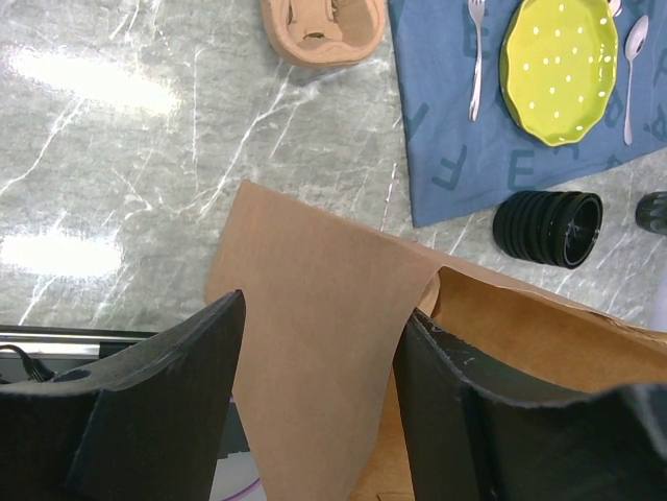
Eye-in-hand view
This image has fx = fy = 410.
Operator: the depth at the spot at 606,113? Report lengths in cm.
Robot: 57 cm
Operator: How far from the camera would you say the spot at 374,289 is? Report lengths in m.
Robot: 0.14 m
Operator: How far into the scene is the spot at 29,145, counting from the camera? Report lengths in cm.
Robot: 32 cm
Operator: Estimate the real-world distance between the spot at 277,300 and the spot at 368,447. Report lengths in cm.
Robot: 10 cm
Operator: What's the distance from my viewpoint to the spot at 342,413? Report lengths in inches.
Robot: 6 in
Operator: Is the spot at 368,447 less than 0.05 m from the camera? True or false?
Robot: False
